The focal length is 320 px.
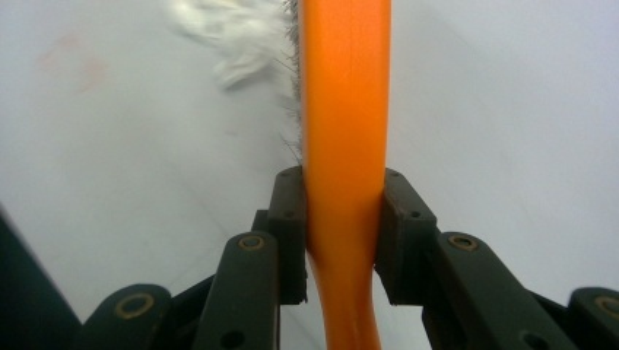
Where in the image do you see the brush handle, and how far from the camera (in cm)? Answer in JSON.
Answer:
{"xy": [345, 110], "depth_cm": 8.2}

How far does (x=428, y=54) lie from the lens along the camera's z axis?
8.25 inches

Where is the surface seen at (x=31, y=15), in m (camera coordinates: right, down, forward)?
(-0.206, -0.119, 0.235)

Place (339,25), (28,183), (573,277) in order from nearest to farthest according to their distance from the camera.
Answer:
(339,25) → (573,277) → (28,183)

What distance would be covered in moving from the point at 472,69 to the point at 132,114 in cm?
23.2

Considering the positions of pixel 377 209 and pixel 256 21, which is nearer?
pixel 377 209

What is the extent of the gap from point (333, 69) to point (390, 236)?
45mm

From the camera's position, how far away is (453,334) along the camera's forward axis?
63mm

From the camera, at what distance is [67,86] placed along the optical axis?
22.6cm

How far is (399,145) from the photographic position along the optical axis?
0.204 metres

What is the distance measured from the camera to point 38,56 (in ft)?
0.757

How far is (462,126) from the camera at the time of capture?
0.667 ft

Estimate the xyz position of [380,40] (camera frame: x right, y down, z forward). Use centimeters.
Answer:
(1.8, -3.4, 7.9)

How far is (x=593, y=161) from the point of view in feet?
0.643

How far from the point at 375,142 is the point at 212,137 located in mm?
154

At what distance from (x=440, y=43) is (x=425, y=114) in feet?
0.165

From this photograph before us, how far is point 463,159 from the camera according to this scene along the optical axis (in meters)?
0.201

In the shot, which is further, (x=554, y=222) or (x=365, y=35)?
(x=554, y=222)
